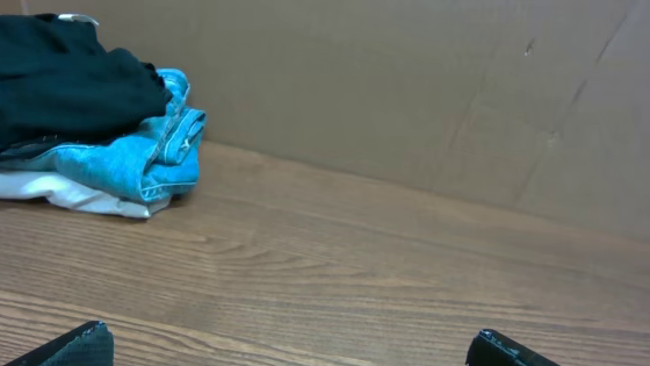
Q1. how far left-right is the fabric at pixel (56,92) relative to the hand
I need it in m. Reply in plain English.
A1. I need to move sideways to line up with the fabric at pixel (56,92), and the move is 0.222m left.

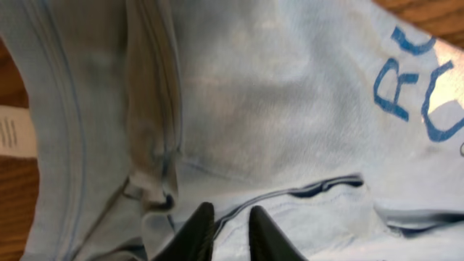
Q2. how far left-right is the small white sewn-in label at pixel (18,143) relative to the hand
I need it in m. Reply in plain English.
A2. I need to move sideways to line up with the small white sewn-in label at pixel (18,143), and the move is 0.104m left.

